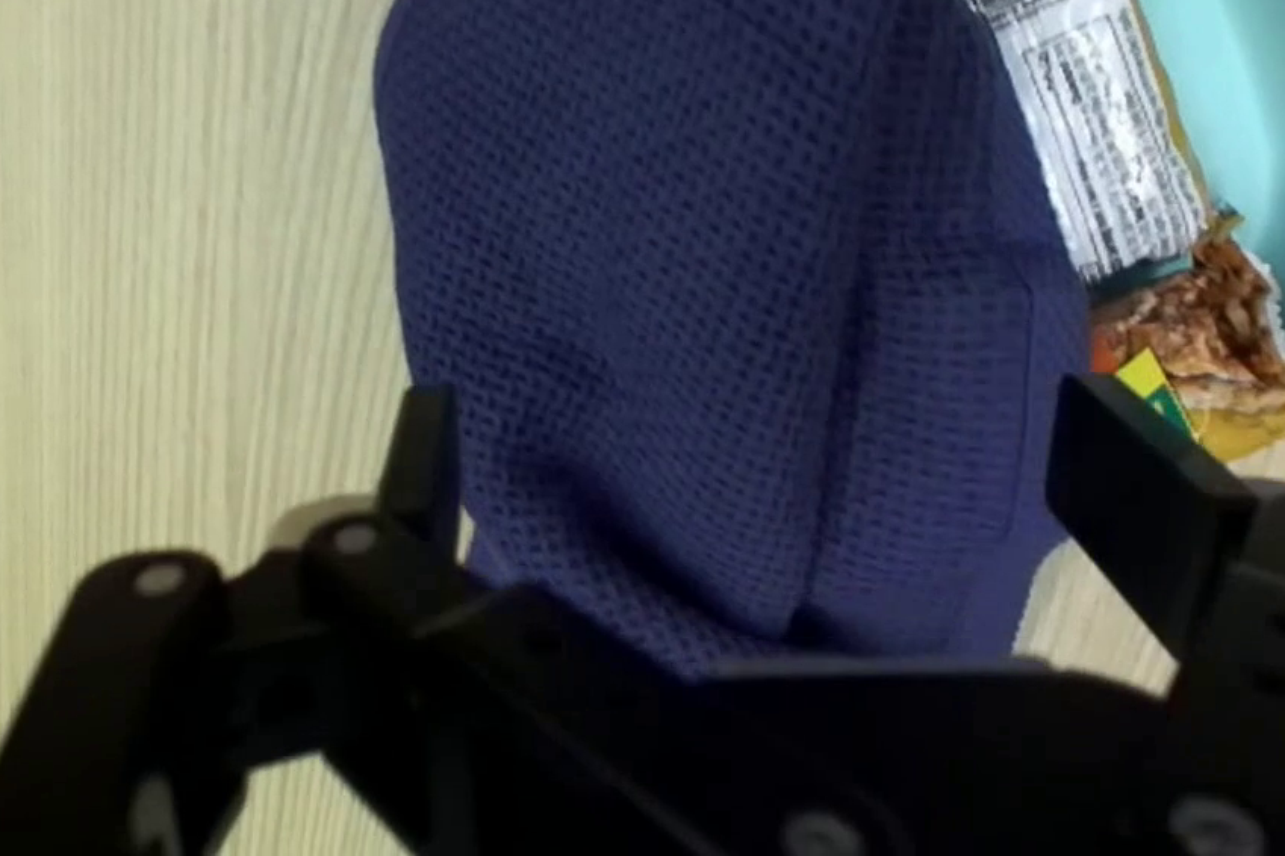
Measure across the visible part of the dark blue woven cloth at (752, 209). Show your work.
Actual size ≈ 14.4 cm
Endpoints: (395, 232), (1044, 192)
Size in the image = √((1044 − 395)² + (232 − 192)²) = 650 px
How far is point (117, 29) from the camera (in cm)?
31.8
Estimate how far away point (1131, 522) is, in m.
0.13
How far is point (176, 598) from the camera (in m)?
0.10
